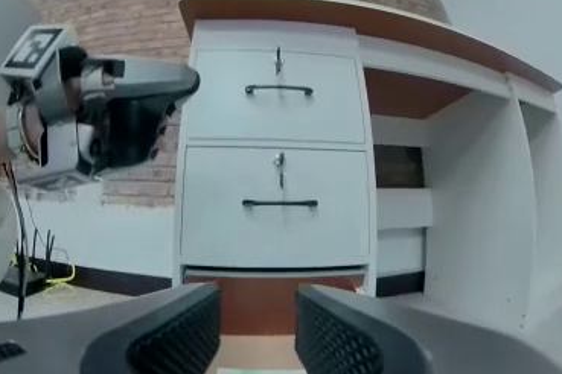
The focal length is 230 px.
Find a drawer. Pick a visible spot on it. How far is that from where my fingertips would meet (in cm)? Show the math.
Where the fingertips would meet: pixel (243, 282), depth ≈ 10.7 cm
Drawer: pixel (223, 230), depth ≈ 34.6 cm
Forward = object depth − fingertip depth = 34.6 − 10.7 = 23.9 cm
Right of the fingertips ≈ -4.7 cm
Down from the fingertips ≈ 3.3 cm
Straight-line distance = √(forward² + right² + down²) = √(23.9² + (-4.7)² + 3.3²) = 24.6 cm
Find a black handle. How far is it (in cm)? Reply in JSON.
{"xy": [250, 90], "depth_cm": 37.2}
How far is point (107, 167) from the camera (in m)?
0.206
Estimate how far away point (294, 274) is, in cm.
35.0
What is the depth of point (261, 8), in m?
0.379
